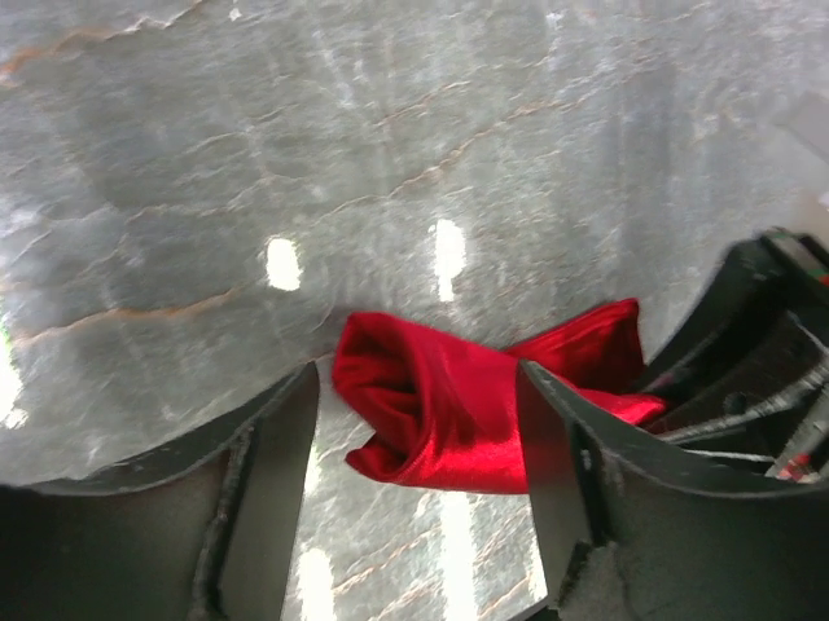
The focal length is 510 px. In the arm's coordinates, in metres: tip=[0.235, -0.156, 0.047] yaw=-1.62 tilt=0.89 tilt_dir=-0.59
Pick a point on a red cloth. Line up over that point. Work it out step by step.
Red cloth: pixel (433, 391)
Where the gripper would land: (367, 354)
Error right in the image: about 0.009 m
Error up in the image: about -0.008 m
Image right, in the arm's axes = (cos(yaw), sin(yaw)) = (cos(-1.62), sin(-1.62)) = (-0.049, -0.999)
Image up, in the arm's axes = (-sin(yaw), cos(yaw)) = (0.999, -0.049)
Move = error right * image right + error up * image up = 0.009 * (-0.049, -0.999) + (-0.008) * (0.999, -0.049) = (-0.008, -0.009) m
Target = tip + move = (0.235, -0.156) + (-0.008, -0.009) = (0.227, -0.165) m
Distance to move = sqrt((-0.008)^2 + (-0.009)^2) = 0.012 m
Already lined up (within 0.02 m)? 0.012 < 0.02, so yes
